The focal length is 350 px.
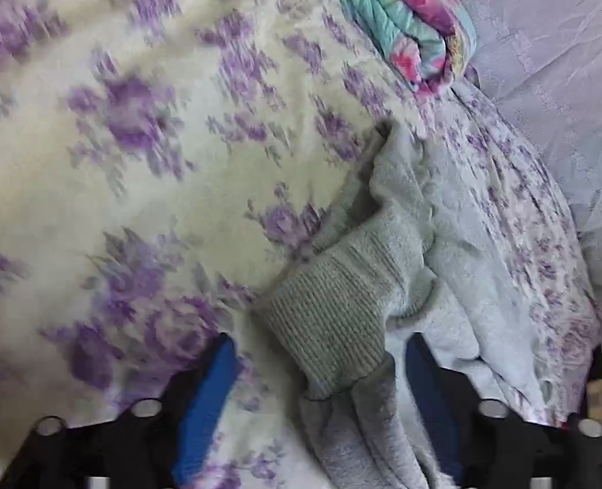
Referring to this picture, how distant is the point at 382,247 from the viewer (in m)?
0.144

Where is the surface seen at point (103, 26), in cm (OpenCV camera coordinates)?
(-9.0, -9.9, 11.7)

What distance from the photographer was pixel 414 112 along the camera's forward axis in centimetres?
38.6

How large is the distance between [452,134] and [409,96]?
0.216 m

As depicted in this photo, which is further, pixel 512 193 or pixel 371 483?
pixel 512 193

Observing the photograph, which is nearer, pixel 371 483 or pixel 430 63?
pixel 371 483

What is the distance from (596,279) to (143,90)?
124.7cm

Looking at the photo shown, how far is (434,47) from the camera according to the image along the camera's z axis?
0.386 m

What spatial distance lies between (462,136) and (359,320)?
2.097 ft

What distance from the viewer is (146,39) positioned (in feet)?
0.446

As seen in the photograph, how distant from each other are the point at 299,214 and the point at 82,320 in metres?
0.119

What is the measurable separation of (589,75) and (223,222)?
93.8cm

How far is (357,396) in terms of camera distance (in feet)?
0.378

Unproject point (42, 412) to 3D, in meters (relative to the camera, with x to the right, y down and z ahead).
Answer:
(-0.072, 0.045, 0.069)

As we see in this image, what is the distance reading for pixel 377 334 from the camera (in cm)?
11.9

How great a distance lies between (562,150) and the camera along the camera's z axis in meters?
0.689

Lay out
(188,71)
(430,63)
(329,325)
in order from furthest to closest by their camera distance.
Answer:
(430,63), (188,71), (329,325)

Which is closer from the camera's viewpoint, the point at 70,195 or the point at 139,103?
the point at 70,195

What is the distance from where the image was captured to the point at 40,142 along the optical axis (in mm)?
90

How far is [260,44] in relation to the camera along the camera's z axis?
0.693ft

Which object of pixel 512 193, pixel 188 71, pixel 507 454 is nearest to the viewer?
pixel 507 454

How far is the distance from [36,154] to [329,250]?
112 mm

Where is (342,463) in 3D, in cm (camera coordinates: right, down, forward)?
(1.6, 9.1, 12.6)
